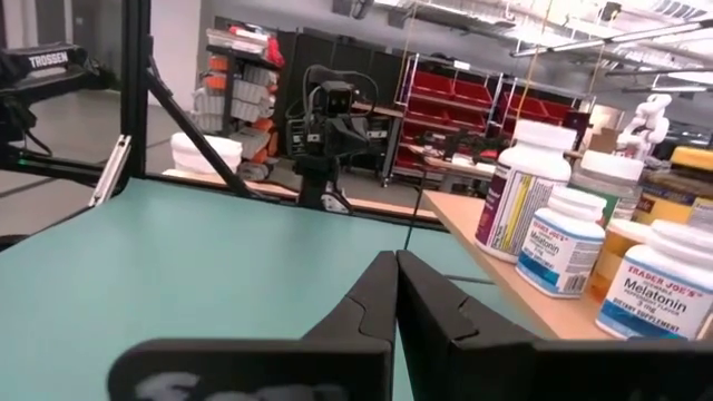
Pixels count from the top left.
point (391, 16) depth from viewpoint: 454 cm.
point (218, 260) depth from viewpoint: 53 cm.
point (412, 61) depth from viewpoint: 442 cm.
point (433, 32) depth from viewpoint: 460 cm.
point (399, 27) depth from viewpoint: 457 cm.
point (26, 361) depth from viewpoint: 30 cm.
